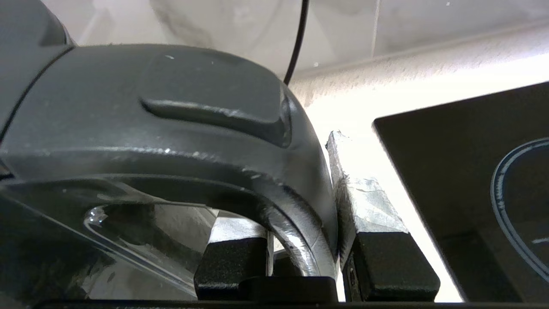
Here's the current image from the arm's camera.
What's the camera-distance offset of point column 399, row 142 beyond point column 510, row 245? Give it in cm. Just the number.
Answer: 9.5
Point column 497, row 267 — depth? Give it in cm. Just the number.
Answer: 24.2
For my depth test, please say which of point column 374, row 231 and point column 350, row 34 is the farther object.
Answer: point column 350, row 34
Is point column 534, row 196 further back in the scene than point column 397, row 34? Yes or no?
Answer: No
How far apart, point to point, are point column 510, row 245 and point column 350, row 34? Give it in cm. Just the number.
Answer: 27.1
